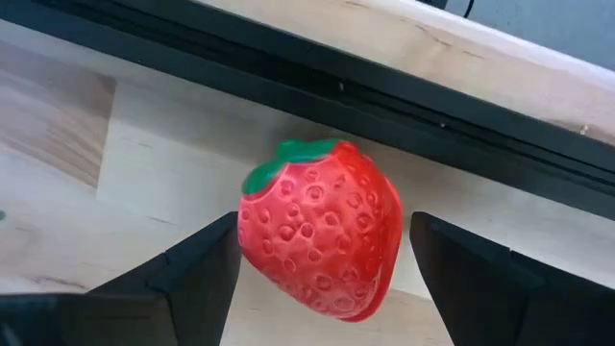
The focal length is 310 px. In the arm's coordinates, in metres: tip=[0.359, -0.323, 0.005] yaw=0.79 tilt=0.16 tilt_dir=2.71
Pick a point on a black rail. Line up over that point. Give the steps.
Black rail: pixel (404, 106)
Spot straight below the gripper: (336, 224)
Error right in the picture ≈ 0.017 m
Error up in the picture ≈ 0.041 m
Picture right, in the arm's axes = (cos(yaw), sin(yaw)) = (cos(0.79), sin(0.79)) = (0.704, 0.710)
Picture up, in the arm's axes = (-sin(yaw), cos(yaw)) = (-0.710, 0.704)
Move = error right * picture right + error up * picture up = 0.017 * (0.704, 0.710) + 0.041 * (-0.710, 0.704) = (-0.017, 0.041) m
Goal = tip + move = (0.359, -0.323) + (-0.017, 0.041) = (0.342, -0.282) m
Distance to move = sqrt((-0.017)^2 + 0.041^2) = 0.044 m
Lined up before moving (within 0.02 m)? 0.044 >= 0.02, so no
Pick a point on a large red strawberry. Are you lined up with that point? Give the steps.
Large red strawberry: pixel (322, 235)
Spot straight below the gripper: (336, 224)
Error right in the picture ≈ -0.005 m
Error up in the picture ≈ 0.011 m (measured in the arm's xy plane; from this camera angle, the point appears below the landing spot)
Picture right, in the arm's axes = (cos(yaw), sin(yaw)) = (cos(0.79), sin(0.79)) = (0.704, 0.710)
Picture up, in the arm's axes = (-sin(yaw), cos(yaw)) = (-0.710, 0.704)
Move = error right * picture right + error up * picture up = -0.005 * (0.704, 0.710) + 0.011 * (-0.710, 0.704) = (-0.011, 0.004) m
Goal = tip + move = (0.359, -0.323) + (-0.011, 0.004) = (0.348, -0.319) m
Distance to move = sqrt((-0.011)^2 + 0.004^2) = 0.012 m
Lined up (within 0.02 m)? 0.012 < 0.02, so yes
